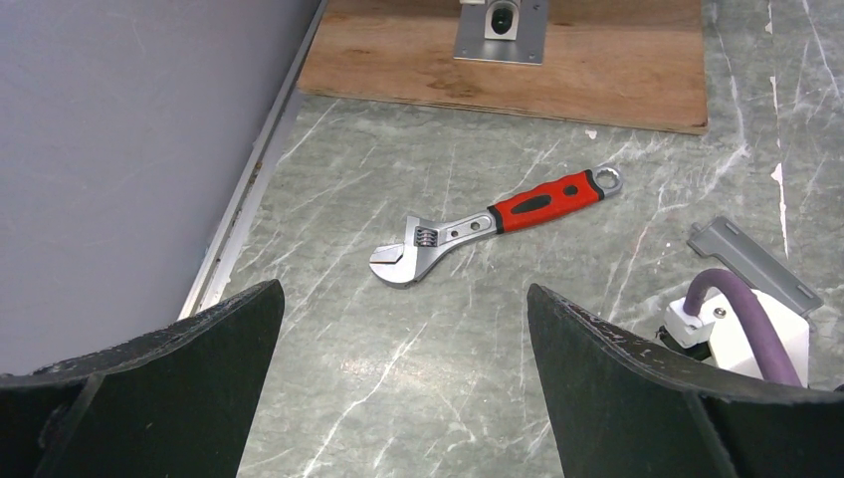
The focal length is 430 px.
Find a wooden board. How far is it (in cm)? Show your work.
Pixel: (619, 77)
Opposite edges: (304, 66), (703, 66)
Span in pixels = 703 - 304 = 399 px
Actual span ~ 44.1 cm
Distance = focal length * actual span / span in pixels = 430 * 44.1 / 399 = 47.5 cm
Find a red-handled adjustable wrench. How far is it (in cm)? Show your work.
Pixel: (402, 261)
Opposite edges: (370, 268), (594, 168)
Span in pixels = sqrt((594 - 370)**2 + (268 - 168)**2) = 245 px
Actual span ~ 23.5 cm
Distance = focal length * actual span / span in pixels = 430 * 23.5 / 245 = 41.2 cm
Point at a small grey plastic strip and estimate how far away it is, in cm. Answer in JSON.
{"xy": [719, 241], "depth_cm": 38.5}
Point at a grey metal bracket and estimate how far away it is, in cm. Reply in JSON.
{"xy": [523, 50], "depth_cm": 47.9}
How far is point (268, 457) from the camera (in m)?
0.36
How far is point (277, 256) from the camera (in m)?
0.42
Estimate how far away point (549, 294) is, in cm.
12.9
